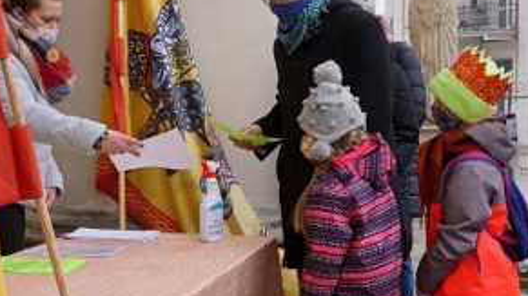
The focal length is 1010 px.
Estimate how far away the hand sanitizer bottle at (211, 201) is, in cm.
459.4
